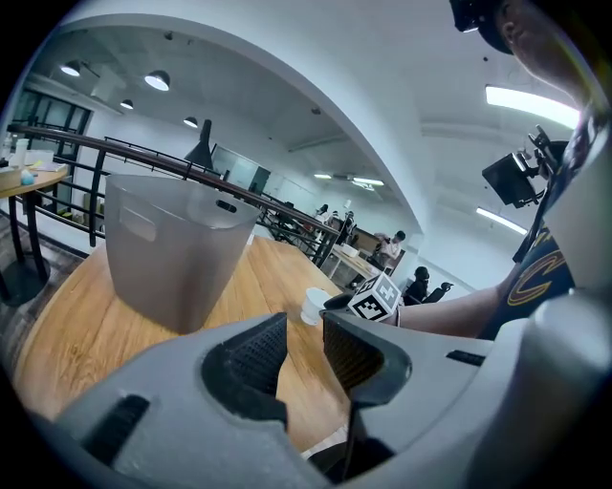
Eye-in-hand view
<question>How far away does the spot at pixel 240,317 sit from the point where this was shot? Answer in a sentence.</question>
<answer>It's 32.0 cm away.</answer>
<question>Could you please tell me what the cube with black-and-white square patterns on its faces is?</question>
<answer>It is a cube carrying printed fiducial markers, the kind often used for tracking.</answer>
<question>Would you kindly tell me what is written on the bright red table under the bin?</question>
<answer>The table is light brown wood, not red.</answer>
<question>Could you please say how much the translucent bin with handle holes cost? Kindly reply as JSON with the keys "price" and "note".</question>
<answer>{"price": null, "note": "The price can't be told from the photo."}</answer>
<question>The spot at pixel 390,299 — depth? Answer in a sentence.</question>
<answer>The camera is 24.7 cm from the spot at pixel 390,299.</answer>
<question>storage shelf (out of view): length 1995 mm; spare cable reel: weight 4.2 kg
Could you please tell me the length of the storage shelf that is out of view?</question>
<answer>The storage shelf is listed as 1995 mm long.</answer>
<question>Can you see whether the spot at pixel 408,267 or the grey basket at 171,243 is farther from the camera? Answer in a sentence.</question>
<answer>The spot at pixel 408,267 is farther.</answer>
